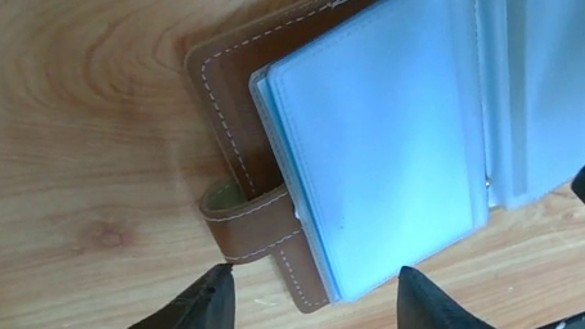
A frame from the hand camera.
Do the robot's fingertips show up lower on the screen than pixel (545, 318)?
No
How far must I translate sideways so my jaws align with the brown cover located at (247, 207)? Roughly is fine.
Left by 2 centimeters
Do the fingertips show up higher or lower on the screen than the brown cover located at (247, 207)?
Lower
